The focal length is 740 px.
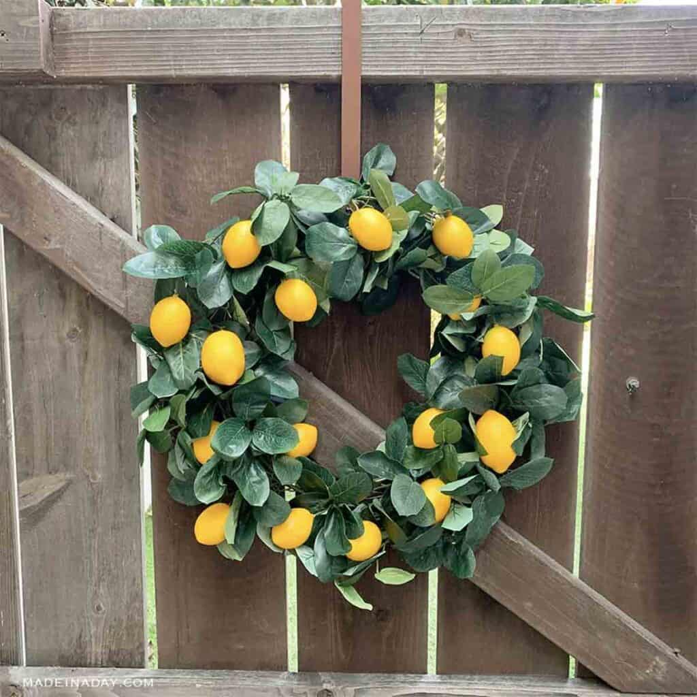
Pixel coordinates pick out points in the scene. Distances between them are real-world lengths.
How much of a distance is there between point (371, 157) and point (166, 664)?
0.87 m

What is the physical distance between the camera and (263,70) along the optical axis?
106 cm

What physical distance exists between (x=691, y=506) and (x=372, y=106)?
2.56ft

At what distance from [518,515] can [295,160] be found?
648mm

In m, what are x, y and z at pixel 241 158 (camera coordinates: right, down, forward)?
(-0.16, -0.28, 1.11)

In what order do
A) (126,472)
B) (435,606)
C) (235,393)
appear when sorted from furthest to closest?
1. (435,606)
2. (126,472)
3. (235,393)

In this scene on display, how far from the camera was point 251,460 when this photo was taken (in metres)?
1.00

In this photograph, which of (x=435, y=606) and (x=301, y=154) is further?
(x=435, y=606)

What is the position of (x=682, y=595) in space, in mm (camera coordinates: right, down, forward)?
(524, 388, 1166)

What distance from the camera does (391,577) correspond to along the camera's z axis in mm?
1048

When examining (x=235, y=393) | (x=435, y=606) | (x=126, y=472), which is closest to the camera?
(x=235, y=393)

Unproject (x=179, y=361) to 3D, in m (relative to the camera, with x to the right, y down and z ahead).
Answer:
(-0.22, 0.02, 0.99)

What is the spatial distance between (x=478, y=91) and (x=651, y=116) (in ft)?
0.83

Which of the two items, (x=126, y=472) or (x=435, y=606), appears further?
(x=435, y=606)

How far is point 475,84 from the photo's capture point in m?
1.09

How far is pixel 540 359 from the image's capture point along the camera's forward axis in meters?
1.02

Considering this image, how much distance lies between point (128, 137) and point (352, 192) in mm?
375

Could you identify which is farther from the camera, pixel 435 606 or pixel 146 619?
pixel 435 606

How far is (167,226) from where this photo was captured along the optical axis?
3.46ft

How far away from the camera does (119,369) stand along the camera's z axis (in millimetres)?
1162

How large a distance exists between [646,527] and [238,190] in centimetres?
80

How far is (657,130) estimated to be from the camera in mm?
1086

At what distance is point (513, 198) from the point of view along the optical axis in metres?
1.11
